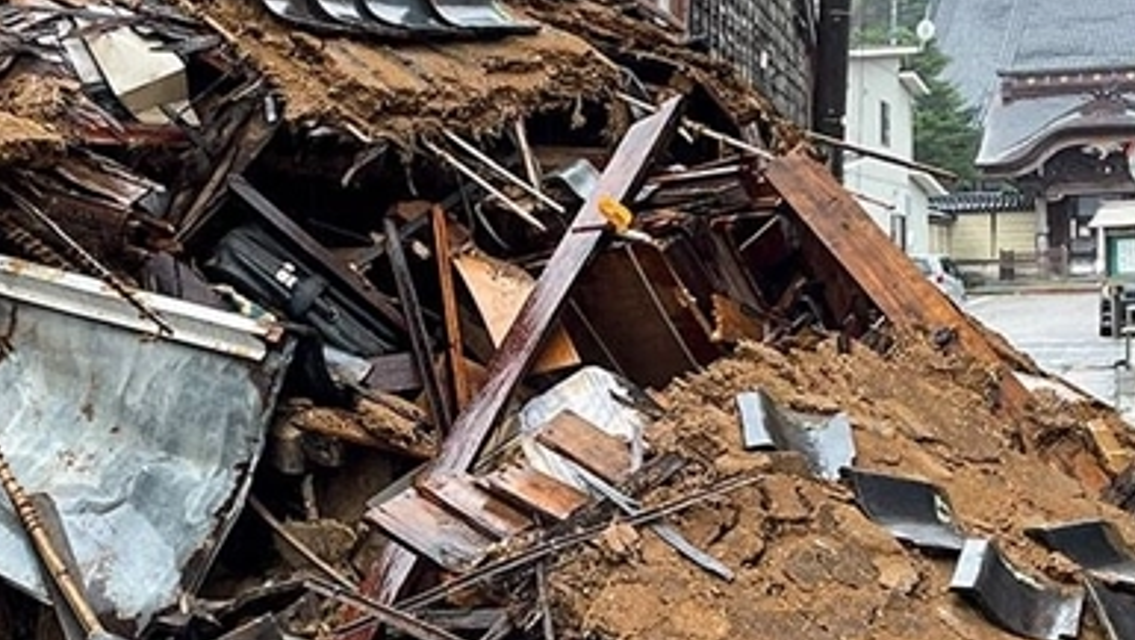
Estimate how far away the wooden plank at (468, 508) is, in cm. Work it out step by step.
Edge pixels: (432, 474), (518, 535)
Actual size ≈ 34.8 cm
Size in the image = √((518 − 432)² + (535 − 474)²) = 105 px
Focal length ≈ 1760 px
Depth = focal length × actual size ÷ size in the image = 1760 × 34.8 ÷ 105 = 583.3 cm
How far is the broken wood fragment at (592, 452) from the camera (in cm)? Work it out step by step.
Edge pixels: (545, 423), (635, 471)
Actual size ≈ 35.4 cm
Size in the image = √((635 − 545)² + (471 − 423)²) = 102 px
Depth = focal length × actual size ÷ size in the image = 1760 × 35.4 ÷ 102 = 610.8 cm
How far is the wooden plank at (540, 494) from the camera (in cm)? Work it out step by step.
Edge pixels: (486, 473), (574, 514)
Actual size ≈ 32.3 cm
Size in the image = √((574 − 486)² + (514 − 473)²) = 97 px
Depth = focal length × actual size ÷ size in the image = 1760 × 32.3 ÷ 97 = 586.1 cm
